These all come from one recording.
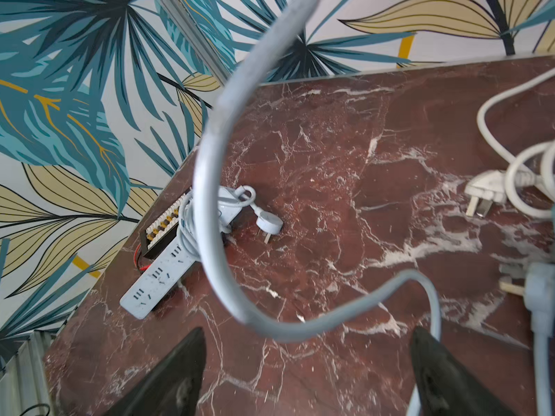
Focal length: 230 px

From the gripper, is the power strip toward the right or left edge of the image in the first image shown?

left

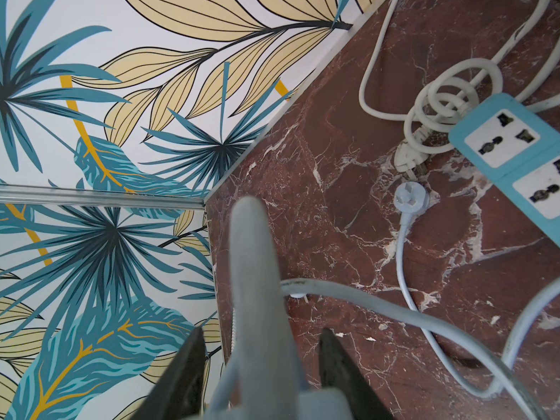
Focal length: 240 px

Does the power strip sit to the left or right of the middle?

right

